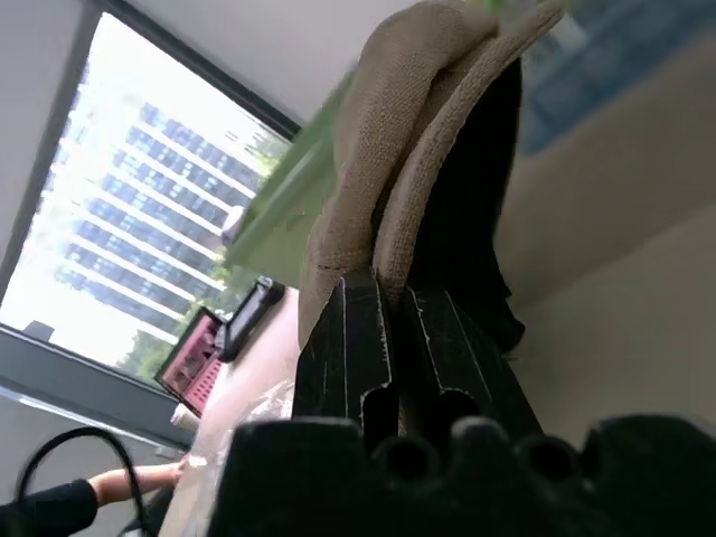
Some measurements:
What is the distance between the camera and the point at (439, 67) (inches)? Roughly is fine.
about 5 inches
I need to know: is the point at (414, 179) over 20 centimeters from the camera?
no
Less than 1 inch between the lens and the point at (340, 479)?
no
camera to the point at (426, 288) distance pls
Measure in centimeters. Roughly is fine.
about 9 centimeters
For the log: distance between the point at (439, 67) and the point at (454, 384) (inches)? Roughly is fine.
about 4 inches
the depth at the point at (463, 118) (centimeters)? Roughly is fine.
about 10 centimeters
